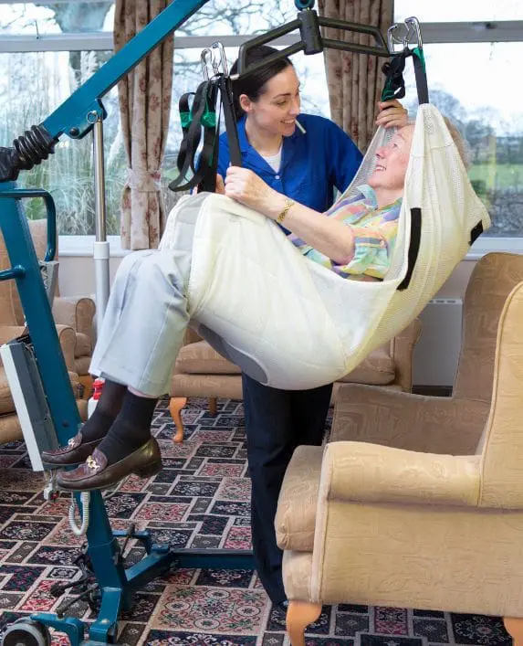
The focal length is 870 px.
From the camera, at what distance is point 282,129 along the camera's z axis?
2.40m

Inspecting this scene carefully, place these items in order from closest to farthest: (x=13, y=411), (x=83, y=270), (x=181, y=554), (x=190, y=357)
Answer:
(x=181, y=554) < (x=13, y=411) < (x=190, y=357) < (x=83, y=270)

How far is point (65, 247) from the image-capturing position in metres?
5.48

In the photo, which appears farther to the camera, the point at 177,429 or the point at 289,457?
the point at 177,429

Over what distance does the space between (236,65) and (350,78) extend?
9.63 feet

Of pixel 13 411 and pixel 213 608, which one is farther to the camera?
pixel 13 411

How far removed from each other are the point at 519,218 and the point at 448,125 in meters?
3.19

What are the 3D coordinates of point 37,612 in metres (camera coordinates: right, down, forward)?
(-0.63, 0.82, 2.46)

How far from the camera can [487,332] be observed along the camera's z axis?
8.20ft

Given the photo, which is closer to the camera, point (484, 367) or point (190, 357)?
point (484, 367)

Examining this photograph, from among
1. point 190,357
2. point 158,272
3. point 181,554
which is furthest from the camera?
point 190,357

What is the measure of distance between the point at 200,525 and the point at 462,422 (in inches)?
44.3

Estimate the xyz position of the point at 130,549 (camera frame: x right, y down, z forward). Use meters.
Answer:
(-0.44, 0.76, 2.93)

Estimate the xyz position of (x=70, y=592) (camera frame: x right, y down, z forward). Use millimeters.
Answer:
(-575, 811, 2621)

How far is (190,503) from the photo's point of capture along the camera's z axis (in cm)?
336

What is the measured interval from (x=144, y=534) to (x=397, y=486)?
113cm

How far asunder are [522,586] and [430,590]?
0.66ft

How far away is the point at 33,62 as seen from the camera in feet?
17.8

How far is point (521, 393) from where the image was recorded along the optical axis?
180 centimetres

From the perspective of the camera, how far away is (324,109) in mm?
5230

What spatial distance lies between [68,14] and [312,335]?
4.12 m

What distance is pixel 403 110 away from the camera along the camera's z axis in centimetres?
231

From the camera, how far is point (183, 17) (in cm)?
194
